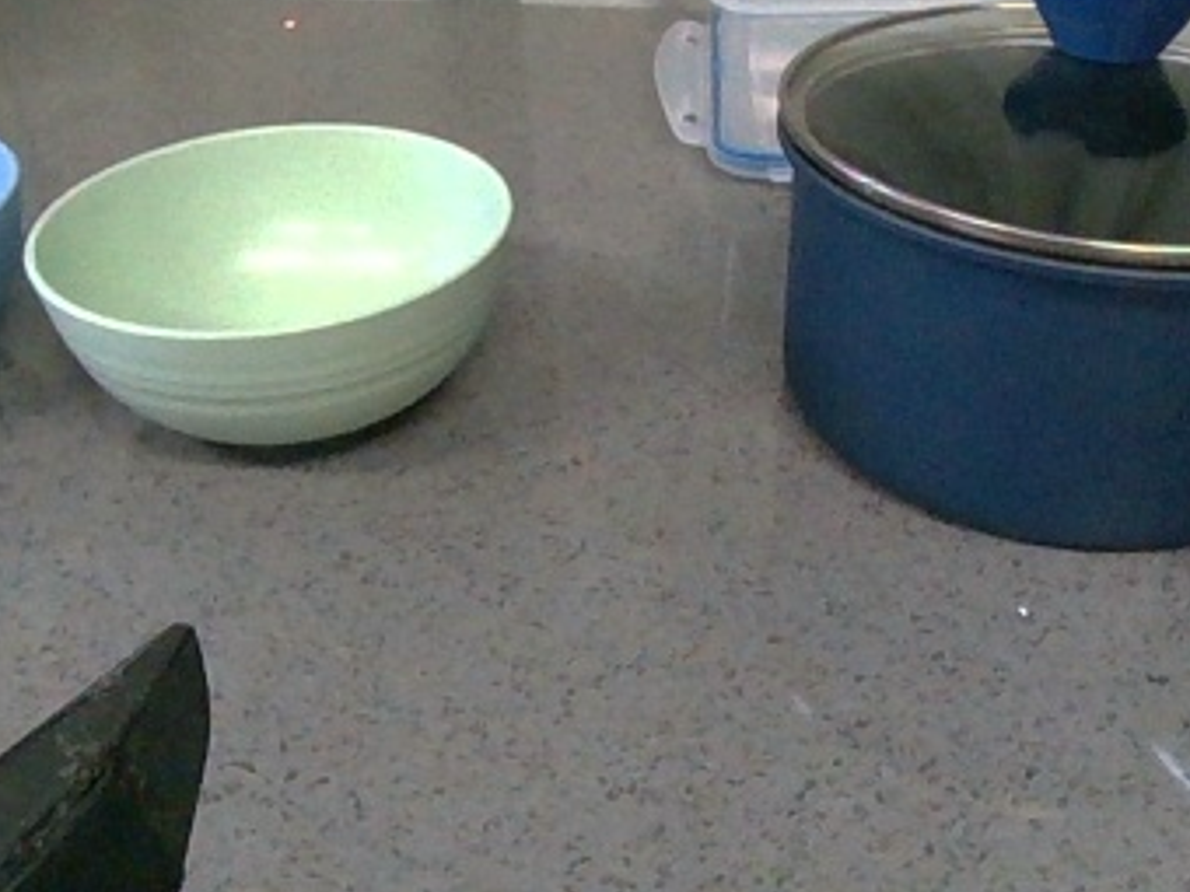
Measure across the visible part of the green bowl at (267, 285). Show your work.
Physical span ≈ 12.3 cm
Edges: (33, 283), (498, 283)
Span in the image = 498 - 33 = 465 px
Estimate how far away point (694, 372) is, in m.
0.425
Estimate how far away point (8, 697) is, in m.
0.309
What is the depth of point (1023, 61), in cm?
39.8
